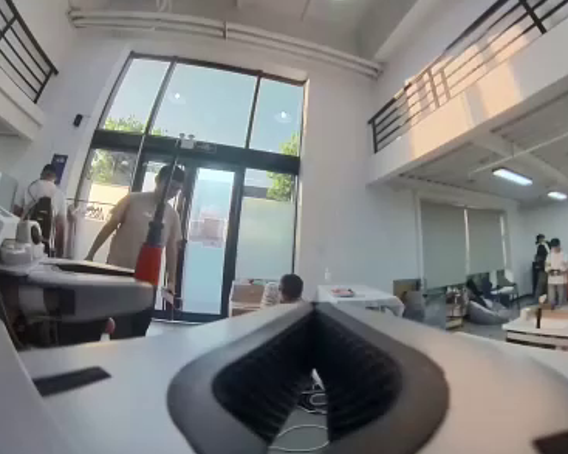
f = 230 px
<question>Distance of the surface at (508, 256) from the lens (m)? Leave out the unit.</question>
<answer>4.69</answer>
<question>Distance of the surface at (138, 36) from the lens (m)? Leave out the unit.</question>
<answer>3.37</answer>
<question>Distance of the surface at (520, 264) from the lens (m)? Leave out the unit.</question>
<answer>4.64</answer>
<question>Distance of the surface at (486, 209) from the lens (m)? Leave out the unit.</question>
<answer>4.78</answer>
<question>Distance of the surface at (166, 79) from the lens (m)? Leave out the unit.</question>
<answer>3.68</answer>
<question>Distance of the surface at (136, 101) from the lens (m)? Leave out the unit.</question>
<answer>3.61</answer>
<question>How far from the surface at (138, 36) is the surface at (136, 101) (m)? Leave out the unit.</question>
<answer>1.43</answer>
